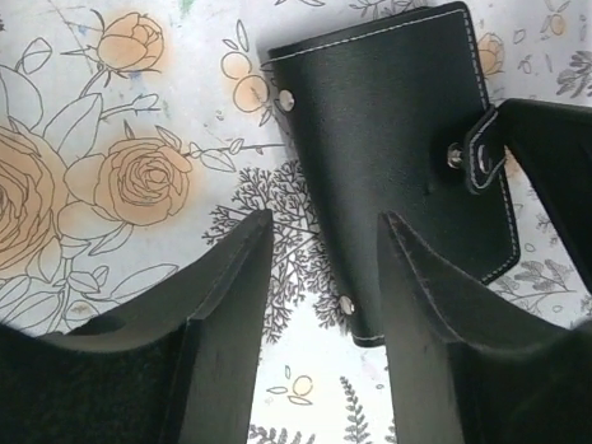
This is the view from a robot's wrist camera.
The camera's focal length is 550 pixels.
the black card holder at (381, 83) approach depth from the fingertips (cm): 5.3
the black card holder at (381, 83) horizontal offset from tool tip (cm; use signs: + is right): 1.8
